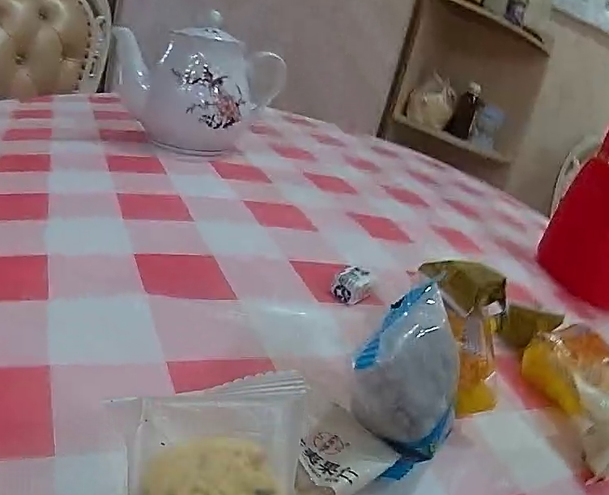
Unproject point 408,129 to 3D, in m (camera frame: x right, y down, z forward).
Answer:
(0.268, -0.308, 1.238)

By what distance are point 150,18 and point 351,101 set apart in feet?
2.444

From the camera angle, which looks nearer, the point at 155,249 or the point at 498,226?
the point at 155,249

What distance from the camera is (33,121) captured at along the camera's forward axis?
1.812 ft

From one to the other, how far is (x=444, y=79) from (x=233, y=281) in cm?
111.8

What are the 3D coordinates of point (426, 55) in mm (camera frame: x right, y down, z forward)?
(321, -501, 1194)

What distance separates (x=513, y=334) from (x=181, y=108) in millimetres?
378

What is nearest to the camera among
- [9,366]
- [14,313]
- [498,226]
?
[9,366]

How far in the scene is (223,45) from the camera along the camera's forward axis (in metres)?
0.513

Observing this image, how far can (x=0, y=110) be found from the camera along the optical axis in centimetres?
59.0

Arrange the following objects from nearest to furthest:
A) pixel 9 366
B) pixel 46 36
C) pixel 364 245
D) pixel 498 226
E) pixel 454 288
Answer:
1. pixel 9 366
2. pixel 454 288
3. pixel 364 245
4. pixel 498 226
5. pixel 46 36

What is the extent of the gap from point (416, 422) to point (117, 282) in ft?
0.606

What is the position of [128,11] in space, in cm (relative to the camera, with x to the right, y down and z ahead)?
(-53.5, -84.1, 150.9)

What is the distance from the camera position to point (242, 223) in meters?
0.406

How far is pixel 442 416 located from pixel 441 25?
1.200 m

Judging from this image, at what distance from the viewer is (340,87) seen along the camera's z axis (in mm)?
1241

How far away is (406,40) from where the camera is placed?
1.141m

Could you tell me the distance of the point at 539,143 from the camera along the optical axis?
130.4cm

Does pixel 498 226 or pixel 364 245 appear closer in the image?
pixel 364 245

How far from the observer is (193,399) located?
0.112 meters

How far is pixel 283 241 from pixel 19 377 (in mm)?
241

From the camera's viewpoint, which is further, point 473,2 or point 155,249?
point 473,2

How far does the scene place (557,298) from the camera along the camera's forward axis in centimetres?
51.2
